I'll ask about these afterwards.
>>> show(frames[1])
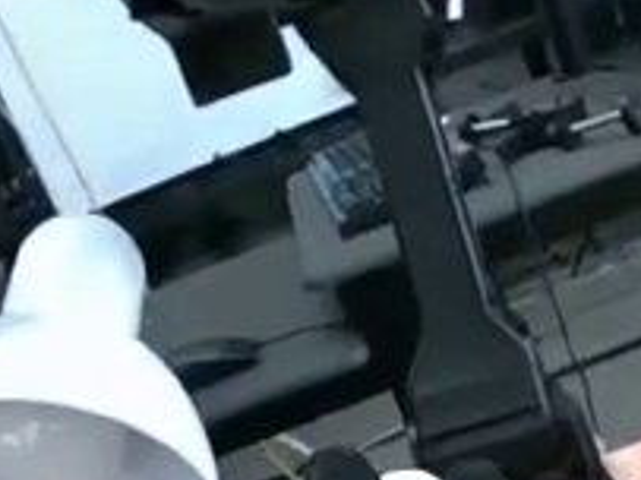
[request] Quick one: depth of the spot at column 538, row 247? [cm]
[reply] 93.8cm
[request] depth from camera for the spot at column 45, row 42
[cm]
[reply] 287.1cm
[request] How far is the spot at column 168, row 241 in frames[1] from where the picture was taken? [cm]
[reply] 305.5cm
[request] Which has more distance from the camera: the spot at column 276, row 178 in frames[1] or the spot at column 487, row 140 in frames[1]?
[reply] the spot at column 276, row 178 in frames[1]
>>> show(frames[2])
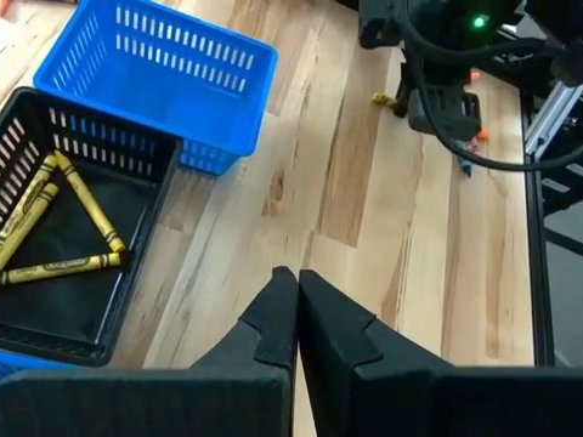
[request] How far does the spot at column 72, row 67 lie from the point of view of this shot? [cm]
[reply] 28.2cm
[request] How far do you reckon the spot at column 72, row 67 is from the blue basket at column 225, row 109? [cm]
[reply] 12.7cm
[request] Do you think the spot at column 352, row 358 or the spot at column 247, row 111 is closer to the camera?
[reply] the spot at column 352, row 358
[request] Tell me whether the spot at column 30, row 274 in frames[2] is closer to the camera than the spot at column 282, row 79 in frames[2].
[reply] yes
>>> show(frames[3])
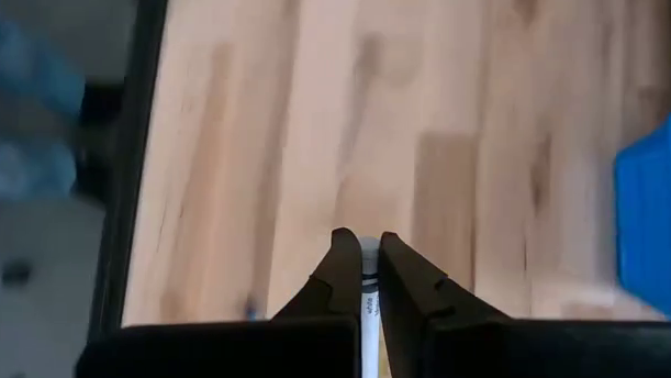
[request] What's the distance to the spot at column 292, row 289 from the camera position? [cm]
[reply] 23.1cm
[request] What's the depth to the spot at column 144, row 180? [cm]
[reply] 24.2cm
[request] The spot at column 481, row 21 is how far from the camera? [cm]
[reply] 23.9cm
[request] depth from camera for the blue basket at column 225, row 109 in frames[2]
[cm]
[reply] 35.5cm
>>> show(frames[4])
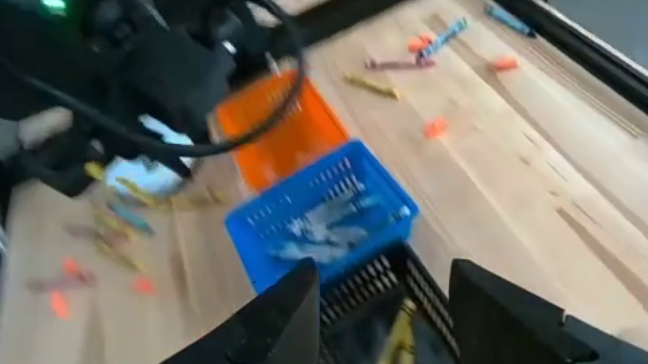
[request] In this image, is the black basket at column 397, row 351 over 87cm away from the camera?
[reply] no
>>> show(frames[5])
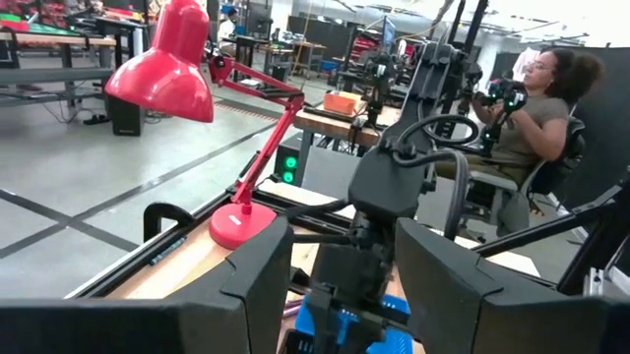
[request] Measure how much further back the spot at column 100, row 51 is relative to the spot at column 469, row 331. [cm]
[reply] 354.3cm
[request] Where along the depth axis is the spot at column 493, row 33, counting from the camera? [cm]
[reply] 467.5cm
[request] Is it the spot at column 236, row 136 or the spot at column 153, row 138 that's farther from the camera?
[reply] the spot at column 236, row 136
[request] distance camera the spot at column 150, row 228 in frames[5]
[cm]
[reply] 63.1cm
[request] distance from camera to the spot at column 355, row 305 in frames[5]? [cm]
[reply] 28.8cm
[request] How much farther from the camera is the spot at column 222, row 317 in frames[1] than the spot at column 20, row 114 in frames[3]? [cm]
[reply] 48.2cm
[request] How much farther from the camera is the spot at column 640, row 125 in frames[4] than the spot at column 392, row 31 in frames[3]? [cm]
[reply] 17.3cm
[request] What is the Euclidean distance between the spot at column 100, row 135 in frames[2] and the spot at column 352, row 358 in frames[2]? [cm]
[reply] 26.7cm
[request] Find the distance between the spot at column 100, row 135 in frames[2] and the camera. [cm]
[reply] 27.0cm
